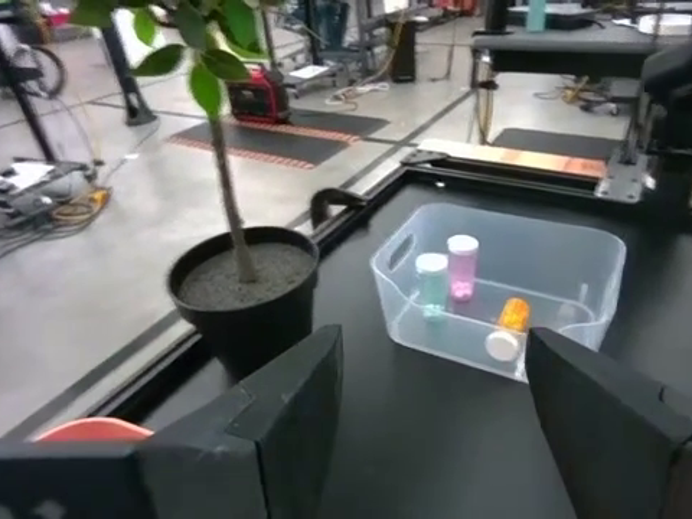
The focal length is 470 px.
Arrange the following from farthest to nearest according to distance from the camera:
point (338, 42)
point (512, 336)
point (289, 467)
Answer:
1. point (338, 42)
2. point (512, 336)
3. point (289, 467)

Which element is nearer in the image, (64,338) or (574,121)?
(64,338)

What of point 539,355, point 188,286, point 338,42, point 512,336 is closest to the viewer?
point 539,355

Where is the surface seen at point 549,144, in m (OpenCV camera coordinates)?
(1.277, -0.718, 2.806)

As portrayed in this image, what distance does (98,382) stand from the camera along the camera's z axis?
1606 millimetres

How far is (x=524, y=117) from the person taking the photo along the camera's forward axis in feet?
10.66

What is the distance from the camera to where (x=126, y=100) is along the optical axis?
154.12 inches

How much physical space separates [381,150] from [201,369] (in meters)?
2.75

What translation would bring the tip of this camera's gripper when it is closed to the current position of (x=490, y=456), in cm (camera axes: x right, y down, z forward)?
(8.1, 12.0, 21.2)

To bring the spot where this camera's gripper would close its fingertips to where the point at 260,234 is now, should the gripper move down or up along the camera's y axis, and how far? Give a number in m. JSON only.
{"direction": "up", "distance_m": 0.043}

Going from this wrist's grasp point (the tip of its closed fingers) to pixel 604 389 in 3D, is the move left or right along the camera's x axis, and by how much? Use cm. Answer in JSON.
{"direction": "right", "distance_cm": 1.9}

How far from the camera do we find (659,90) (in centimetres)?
29.2

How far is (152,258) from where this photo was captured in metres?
2.23

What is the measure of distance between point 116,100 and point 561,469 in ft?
16.03

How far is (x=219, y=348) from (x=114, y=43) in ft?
13.71

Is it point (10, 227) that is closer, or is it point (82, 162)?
point (10, 227)

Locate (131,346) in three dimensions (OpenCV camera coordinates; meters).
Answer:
(-0.754, 0.311, 1.737)

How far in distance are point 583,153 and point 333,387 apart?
3.00m

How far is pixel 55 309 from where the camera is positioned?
1979mm

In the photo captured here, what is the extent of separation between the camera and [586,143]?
276.6cm

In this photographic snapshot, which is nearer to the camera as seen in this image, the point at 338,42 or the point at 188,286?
the point at 188,286

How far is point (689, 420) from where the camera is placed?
58 millimetres

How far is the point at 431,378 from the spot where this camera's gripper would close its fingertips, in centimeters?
29.5

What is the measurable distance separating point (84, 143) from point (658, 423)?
396.3 cm

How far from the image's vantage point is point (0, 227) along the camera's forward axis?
2595 millimetres

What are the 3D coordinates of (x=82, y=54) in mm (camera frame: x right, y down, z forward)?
(-2331, -1833, 4414)

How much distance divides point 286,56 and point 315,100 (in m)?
0.57
